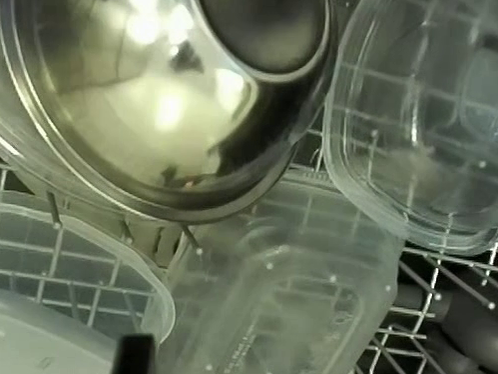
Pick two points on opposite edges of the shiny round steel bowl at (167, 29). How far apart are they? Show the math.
Real size: about 15.2 cm
Opposite edges: (14, 78), (327, 78)
Size in pixels = 327 - 14 = 313 px
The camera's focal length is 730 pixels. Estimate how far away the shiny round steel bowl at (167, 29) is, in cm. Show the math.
Distance from the camera = focal length * real size / size in pixels = 730 * 15.2 / 313 = 35.5 cm
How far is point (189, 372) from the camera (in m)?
0.465
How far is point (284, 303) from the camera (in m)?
0.451
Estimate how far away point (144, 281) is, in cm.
43.7
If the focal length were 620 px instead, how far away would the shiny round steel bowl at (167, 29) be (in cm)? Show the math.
Distance from the camera = focal length * real size / size in pixels = 620 * 15.2 / 313 = 30.1 cm
